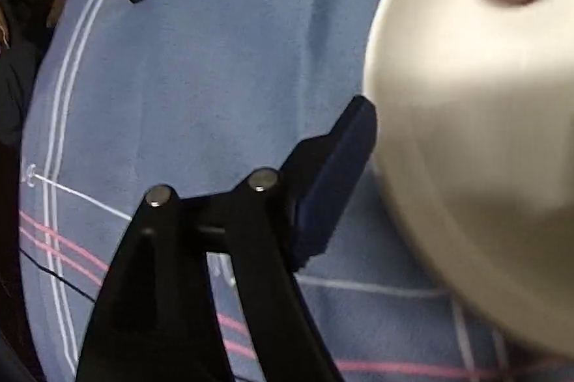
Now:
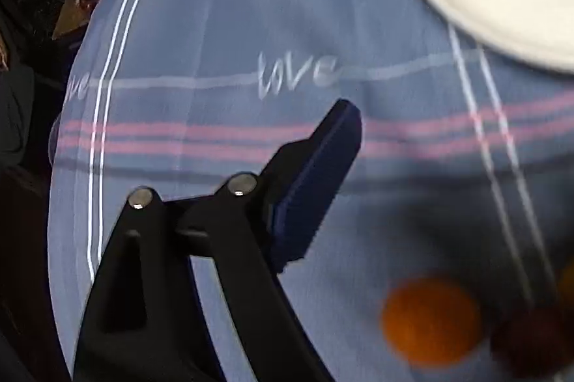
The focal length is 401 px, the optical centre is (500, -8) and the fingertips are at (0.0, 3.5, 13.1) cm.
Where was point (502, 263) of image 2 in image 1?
out of view
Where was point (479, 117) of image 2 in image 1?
[477, 374]
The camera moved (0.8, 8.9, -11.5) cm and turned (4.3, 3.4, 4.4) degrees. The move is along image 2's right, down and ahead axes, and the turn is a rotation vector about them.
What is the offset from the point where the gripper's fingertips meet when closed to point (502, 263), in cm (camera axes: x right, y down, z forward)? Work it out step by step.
Match in image 1: out of view, so can't triangulate
Depth ≈ 16.1 cm
Right of the camera ≈ 0.1 cm
Down from the camera ≈ 13.1 cm
From the fingertips = (right, down, depth) − fingertips = (0.1, 13.1, 16.1) − (0.0, 3.5, 13.1) = (0.1, 9.6, 3.0) cm
Between the fingers? no
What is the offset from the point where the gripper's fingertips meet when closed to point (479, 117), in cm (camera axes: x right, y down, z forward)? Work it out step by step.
Match in image 1: (477, 374)
Lens distortion: too large to triangulate
Depth ≈ 20.6 cm
Right of the camera ≈ -1.1 cm
Down from the camera ≈ 6.7 cm
From the fingertips = (right, down, depth) − fingertips = (-1.1, 6.7, 20.6) − (0.0, 3.5, 13.1) = (-1.1, 3.2, 7.5) cm
Between the fingers? no
